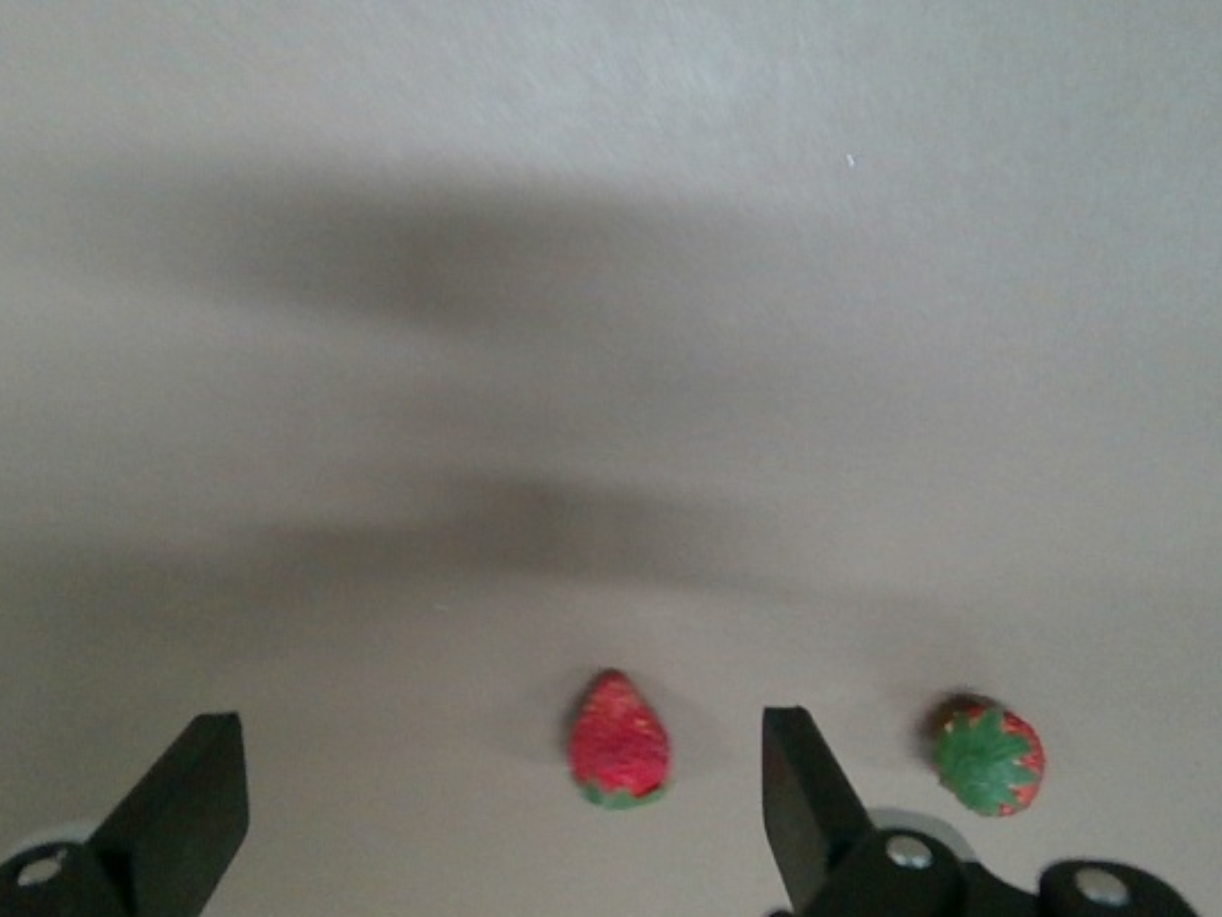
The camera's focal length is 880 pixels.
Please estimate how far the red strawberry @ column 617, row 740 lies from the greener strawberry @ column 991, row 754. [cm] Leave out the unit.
11.0
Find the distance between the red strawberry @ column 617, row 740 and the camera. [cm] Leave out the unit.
25.8
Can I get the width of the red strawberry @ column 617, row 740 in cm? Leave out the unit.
3.1
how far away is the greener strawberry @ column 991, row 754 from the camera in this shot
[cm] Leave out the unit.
25.7
